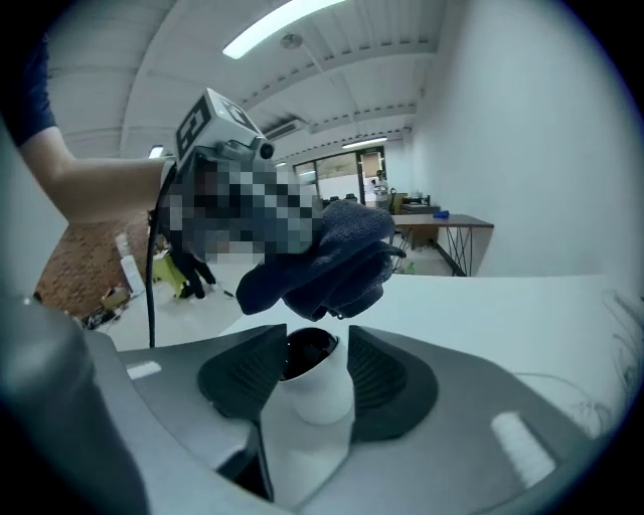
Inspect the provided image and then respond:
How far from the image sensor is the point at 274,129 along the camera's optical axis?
2.934 m

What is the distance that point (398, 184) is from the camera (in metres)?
4.066

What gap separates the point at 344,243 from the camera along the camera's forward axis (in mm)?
116

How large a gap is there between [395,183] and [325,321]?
500.1 cm

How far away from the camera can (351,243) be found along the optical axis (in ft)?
0.381

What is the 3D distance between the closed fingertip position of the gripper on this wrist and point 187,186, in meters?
0.172

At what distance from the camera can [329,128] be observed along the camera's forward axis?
298.8cm

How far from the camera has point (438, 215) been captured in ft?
4.098

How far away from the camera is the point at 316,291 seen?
0.128 meters

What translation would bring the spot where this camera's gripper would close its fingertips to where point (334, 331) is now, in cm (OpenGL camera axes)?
(3.5, -8.7, -14.8)

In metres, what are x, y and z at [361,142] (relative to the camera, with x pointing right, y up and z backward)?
(1.114, 2.887, -3.404)

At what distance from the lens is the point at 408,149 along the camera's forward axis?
3.511 m

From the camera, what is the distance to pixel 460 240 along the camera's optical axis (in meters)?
1.262

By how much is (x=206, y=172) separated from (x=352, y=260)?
15.7 cm

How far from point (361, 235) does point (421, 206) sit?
110.58 inches

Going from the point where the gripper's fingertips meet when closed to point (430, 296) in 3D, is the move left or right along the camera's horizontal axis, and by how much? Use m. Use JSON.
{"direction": "right", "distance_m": 0.254}

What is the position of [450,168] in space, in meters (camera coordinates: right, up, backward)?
(1.703, 1.097, -1.469)

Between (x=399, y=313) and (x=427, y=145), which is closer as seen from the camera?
(x=399, y=313)

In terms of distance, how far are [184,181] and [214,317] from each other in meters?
1.841

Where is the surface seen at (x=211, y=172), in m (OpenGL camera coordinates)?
(-0.100, 0.075, -0.116)

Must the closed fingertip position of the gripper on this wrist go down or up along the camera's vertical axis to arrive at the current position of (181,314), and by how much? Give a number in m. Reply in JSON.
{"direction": "down", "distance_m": 0.734}

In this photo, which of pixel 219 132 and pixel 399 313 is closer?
pixel 219 132

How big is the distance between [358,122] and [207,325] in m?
4.401

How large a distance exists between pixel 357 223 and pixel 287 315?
267mm

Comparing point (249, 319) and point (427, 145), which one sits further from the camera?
point (427, 145)

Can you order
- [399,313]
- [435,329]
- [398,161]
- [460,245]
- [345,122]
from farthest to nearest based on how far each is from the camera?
[398,161] > [345,122] > [460,245] > [399,313] > [435,329]

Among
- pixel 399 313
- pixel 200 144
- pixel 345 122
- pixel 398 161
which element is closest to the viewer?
pixel 200 144
